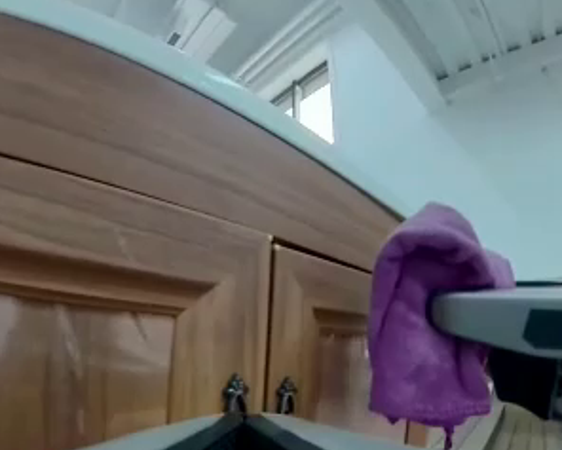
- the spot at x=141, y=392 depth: 0.10 m
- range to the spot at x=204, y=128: 0.15 m
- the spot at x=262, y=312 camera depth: 0.15 m
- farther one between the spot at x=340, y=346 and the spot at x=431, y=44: the spot at x=431, y=44
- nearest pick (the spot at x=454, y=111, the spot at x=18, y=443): the spot at x=18, y=443
